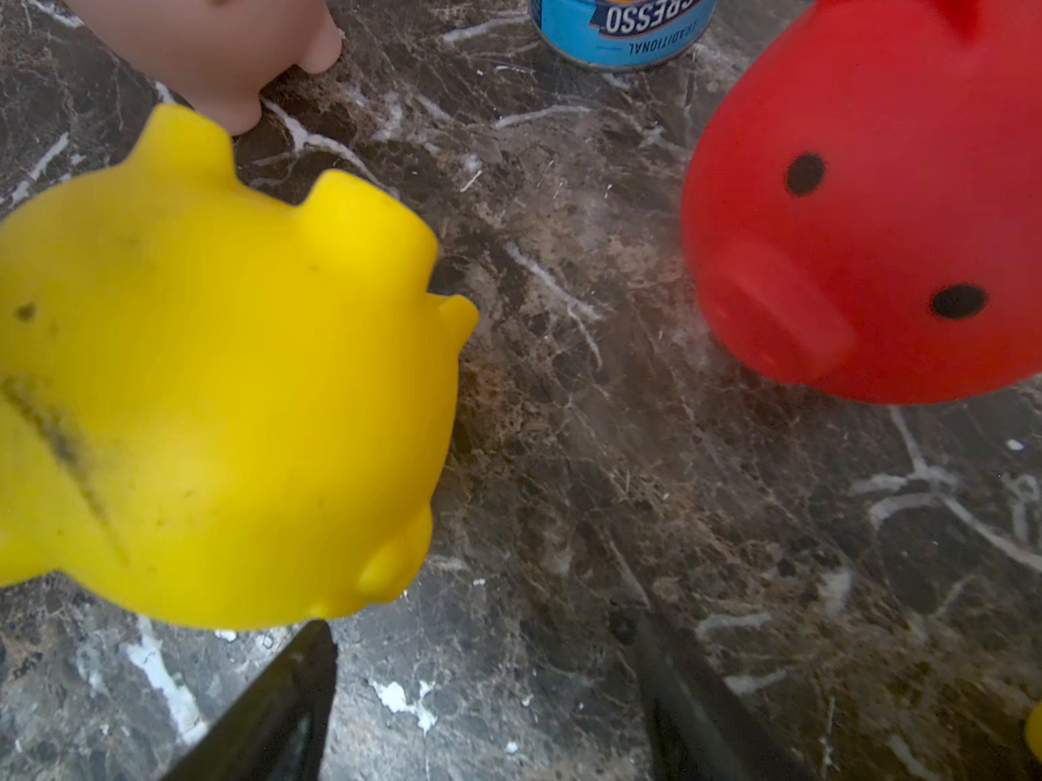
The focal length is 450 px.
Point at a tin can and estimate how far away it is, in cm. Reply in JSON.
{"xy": [618, 30], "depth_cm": 18.4}
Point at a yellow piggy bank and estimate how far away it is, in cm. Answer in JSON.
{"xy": [200, 351], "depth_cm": 7.9}
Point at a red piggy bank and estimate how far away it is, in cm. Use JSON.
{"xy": [912, 182], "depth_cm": 8.5}
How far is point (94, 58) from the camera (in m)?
0.231
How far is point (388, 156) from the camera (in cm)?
20.1
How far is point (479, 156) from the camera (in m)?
0.197
